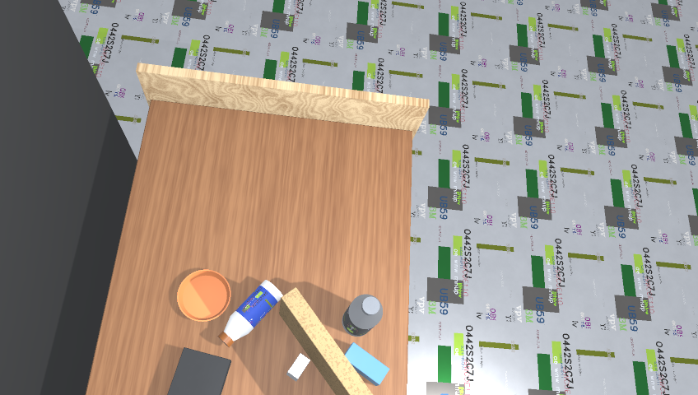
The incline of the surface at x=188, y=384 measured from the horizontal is 0°.
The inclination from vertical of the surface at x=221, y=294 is 89°.
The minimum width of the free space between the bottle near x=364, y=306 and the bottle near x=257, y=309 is 121 millimetres.
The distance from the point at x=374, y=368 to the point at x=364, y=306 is 158 millimetres.
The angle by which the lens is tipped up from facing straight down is 23°.
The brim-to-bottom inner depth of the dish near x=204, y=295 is 14 millimetres.
